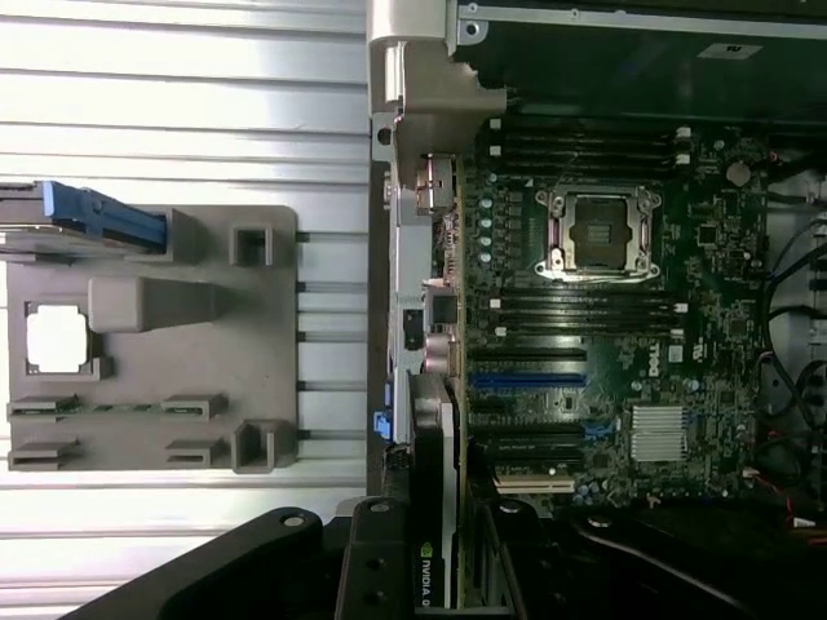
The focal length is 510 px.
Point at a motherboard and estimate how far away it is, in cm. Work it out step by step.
Location: (610, 244)
Endpoints: (590, 504), (612, 129)
Apparent size = sqrt((612 - 590)**2 + (504 - 129)**2) = 376 px
Physical size ~ 29.8 cm
Distance from the camera = focal length * physical size / apparent size = 510 * 29.8 / 376 = 40.4 cm
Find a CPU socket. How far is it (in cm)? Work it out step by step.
Location: (598, 222)
Endpoints: (549, 232), (651, 234)
Apparent size = sqrt((651 - 549)**2 + (234 - 232)**2) = 102 px
Physical size ~ 8.2 cm
Distance from the camera = focal length * physical size / apparent size = 510 * 8.2 / 102 = 41.0 cm
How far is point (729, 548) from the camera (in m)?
0.337
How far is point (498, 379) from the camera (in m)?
0.401
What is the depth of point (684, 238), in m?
0.407
